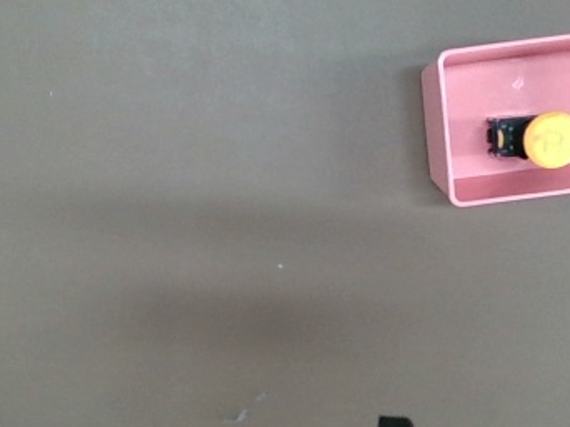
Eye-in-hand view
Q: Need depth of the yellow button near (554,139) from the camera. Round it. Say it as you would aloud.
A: Forty-four centimetres
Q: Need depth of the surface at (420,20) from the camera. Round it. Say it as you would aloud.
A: Fifty-one centimetres
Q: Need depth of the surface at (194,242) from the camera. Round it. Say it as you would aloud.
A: Fifty-two centimetres
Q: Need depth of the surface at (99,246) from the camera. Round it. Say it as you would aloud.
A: Fifty-two centimetres
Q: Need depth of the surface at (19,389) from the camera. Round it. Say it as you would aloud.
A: Fifty-three centimetres
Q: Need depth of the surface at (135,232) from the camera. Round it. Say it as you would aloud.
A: Fifty-two centimetres
